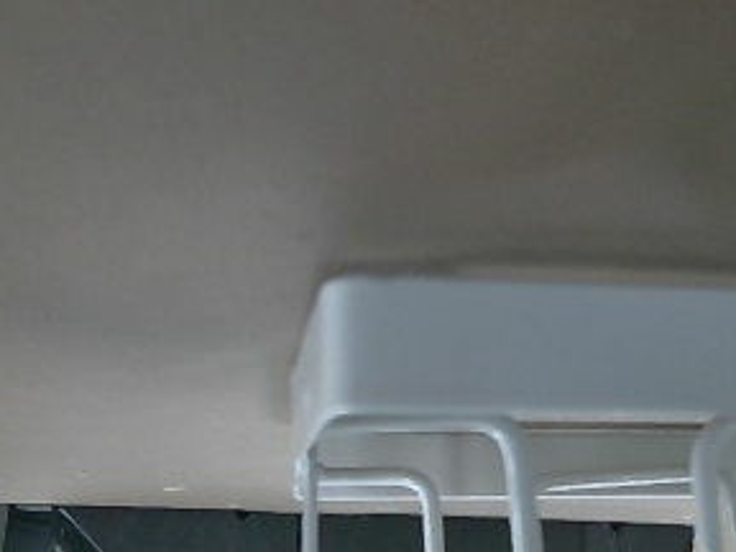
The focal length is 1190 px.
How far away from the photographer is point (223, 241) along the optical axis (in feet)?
0.38

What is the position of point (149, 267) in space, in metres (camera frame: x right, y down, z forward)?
(-0.022, -0.001, 0.127)

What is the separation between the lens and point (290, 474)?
34.4 centimetres

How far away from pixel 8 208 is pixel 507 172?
0.04m

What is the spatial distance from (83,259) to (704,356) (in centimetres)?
6.5

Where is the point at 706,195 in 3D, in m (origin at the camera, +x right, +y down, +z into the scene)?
(0.029, -0.007, 0.101)

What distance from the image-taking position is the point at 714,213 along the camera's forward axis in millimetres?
106

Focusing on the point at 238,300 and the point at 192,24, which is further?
the point at 238,300

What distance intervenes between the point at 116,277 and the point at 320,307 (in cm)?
2.2

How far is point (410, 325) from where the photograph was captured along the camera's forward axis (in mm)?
122

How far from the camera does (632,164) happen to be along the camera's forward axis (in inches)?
3.73

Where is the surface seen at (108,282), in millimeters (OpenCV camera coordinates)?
(-28, 1, 133)

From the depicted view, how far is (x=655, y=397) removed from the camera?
12.2 centimetres

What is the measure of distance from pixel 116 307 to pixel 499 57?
0.262 feet

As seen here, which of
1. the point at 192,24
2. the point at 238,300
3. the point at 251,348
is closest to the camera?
the point at 192,24

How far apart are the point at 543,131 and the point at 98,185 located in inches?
1.48

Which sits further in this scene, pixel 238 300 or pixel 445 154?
pixel 238 300

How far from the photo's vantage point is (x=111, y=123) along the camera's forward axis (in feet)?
0.29

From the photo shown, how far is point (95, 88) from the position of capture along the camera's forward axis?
3.27 inches

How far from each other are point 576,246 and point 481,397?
0.059 ft

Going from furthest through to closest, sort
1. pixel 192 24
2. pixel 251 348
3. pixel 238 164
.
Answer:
pixel 251 348
pixel 238 164
pixel 192 24

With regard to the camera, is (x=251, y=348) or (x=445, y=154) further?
(x=251, y=348)

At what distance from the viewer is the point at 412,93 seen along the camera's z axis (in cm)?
8.2
